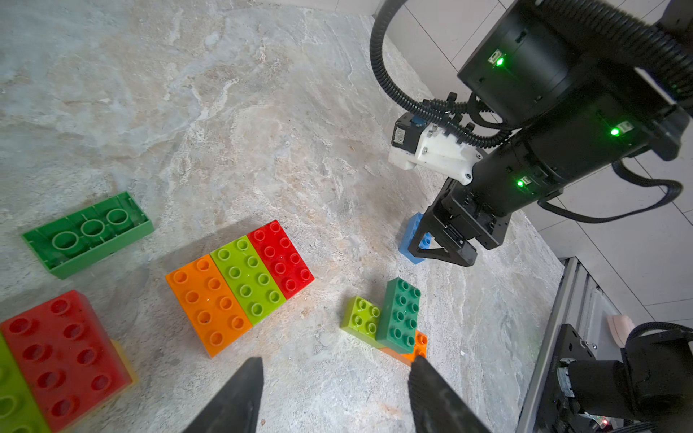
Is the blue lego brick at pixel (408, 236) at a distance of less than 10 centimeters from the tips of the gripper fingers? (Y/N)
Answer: N
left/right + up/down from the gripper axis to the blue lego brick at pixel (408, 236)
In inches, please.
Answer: The in-plane displacement from the gripper axis to the blue lego brick at pixel (408, 236) amounts to 3.7 inches to the right and 2.7 inches down.
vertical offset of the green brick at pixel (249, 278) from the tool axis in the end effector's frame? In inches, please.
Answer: The up/down move of the end effector in its own frame that lines it up with the green brick at pixel (249, 278) is 1.3 inches down.
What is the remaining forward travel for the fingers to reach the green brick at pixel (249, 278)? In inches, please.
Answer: About 3.6 inches, forward only.
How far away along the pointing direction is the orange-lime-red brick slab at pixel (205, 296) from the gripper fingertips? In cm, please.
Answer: Still 7.2 centimeters.
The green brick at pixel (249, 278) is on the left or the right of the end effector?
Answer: Left for the green brick at pixel (249, 278).
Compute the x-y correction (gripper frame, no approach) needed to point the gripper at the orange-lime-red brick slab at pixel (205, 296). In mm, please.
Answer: Shift 94 millimeters to the left and 33 millimeters down.
